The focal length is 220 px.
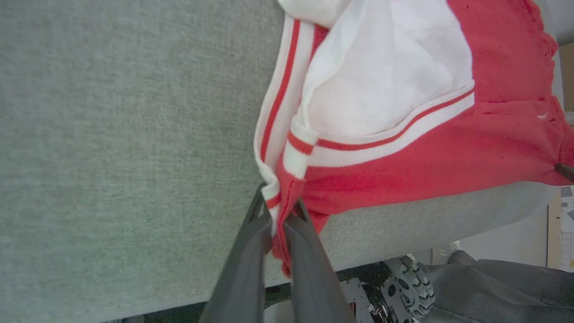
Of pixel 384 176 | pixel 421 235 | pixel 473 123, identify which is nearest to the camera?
pixel 384 176

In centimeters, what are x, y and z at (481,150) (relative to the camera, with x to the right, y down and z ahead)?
(17.1, -0.5, 18.7)

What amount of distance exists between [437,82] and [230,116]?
0.436 ft

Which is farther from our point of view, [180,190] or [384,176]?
[384,176]

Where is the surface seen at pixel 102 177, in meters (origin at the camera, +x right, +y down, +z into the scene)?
(-0.069, 0.008, 0.082)

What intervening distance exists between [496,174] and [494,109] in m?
0.072

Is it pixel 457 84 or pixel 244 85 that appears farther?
pixel 457 84

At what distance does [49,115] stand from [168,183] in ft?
0.152

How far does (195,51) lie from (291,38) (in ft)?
0.139

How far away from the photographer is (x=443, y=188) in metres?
0.183

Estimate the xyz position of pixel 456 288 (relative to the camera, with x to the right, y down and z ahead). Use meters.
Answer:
(0.410, 0.318, 0.511)

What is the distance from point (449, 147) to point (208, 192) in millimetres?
175

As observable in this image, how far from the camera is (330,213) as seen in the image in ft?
0.446

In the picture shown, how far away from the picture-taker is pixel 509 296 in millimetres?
449

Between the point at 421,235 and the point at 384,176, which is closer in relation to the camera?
the point at 384,176

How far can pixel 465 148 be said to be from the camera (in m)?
0.176

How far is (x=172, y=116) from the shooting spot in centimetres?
8.9

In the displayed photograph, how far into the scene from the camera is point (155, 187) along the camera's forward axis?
3.63 inches

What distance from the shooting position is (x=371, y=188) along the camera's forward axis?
146mm

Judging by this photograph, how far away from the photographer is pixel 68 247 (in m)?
0.082

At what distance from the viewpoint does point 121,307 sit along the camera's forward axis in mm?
97

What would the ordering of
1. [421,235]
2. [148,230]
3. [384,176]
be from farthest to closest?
1. [421,235]
2. [384,176]
3. [148,230]

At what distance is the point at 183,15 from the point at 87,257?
104 millimetres
